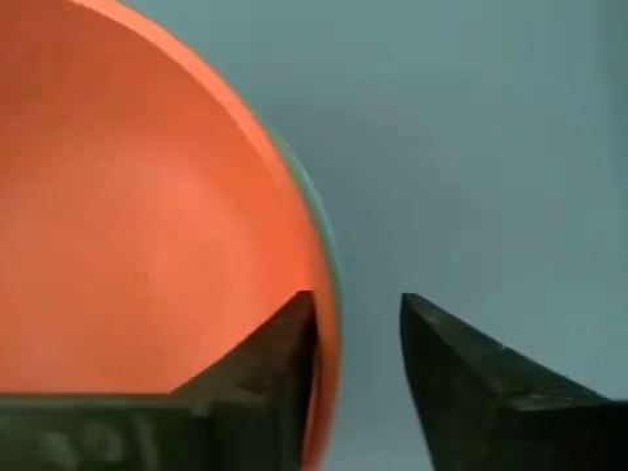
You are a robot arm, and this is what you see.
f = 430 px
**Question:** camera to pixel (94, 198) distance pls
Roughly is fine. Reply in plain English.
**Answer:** The depth is 14 cm.

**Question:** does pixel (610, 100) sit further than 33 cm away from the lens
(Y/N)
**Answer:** N

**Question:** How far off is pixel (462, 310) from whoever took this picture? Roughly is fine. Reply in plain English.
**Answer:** Approximately 19 cm.

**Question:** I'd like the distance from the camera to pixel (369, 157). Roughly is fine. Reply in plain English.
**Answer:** 19 cm from the camera.

